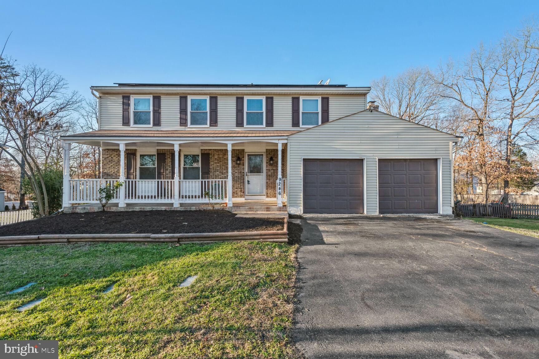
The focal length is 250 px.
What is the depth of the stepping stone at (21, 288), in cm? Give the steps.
Endpoints: (7, 294), (35, 282)
Actual size ~ 41.8 cm
Size in the image = sqrt((35 - 7)**2 + (294 - 282)**2) = 30 px
Depth = focal length * actual size / size in the image = 250 * 41.8 / 30 = 348.3 cm
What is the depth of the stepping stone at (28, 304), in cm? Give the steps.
Endpoints: (17, 310), (43, 299)
Actual size ~ 33.7 cm
Size in the image = sqrt((43 - 17)**2 + (310 - 299)**2) = 28 px
Depth = focal length * actual size / size in the image = 250 * 33.7 / 28 = 300.9 cm
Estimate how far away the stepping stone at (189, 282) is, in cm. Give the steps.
Endpoints: (181, 287), (195, 275)
Actual size ~ 26.5 cm
Size in the image = sqrt((195 - 181)**2 + (287 - 275)**2) = 18 px
Depth = focal length * actual size / size in the image = 250 * 26.5 / 18 = 368.1 cm
